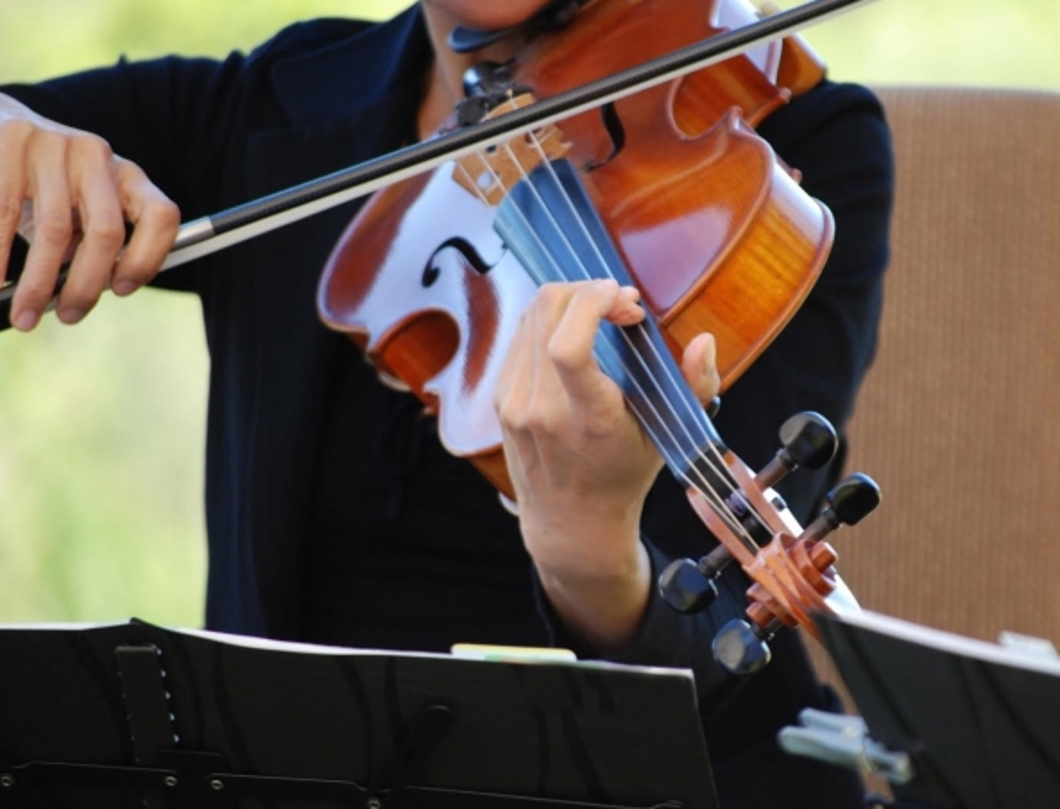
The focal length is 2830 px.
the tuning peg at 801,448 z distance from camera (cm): 136
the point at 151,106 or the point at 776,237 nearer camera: point at 776,237
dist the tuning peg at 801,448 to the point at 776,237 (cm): 17
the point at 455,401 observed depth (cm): 159
